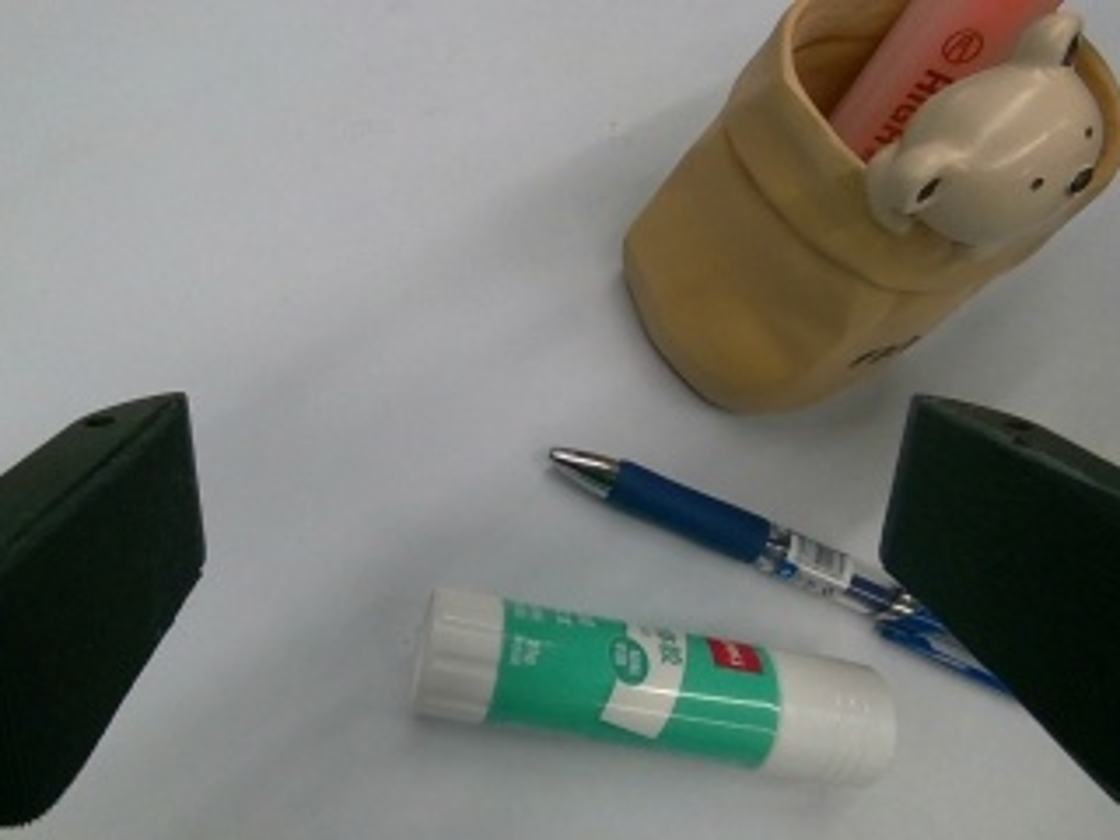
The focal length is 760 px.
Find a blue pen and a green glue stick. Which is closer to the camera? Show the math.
Blue pen: pixel (726, 530), depth ≈ 17.8 cm
Green glue stick: pixel (778, 712), depth ≈ 14.8 cm
Compare the depths: 14.8 < 17.8
Closer: green glue stick
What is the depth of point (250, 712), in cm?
15.5
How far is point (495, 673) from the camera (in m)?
0.143
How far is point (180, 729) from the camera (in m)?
0.152
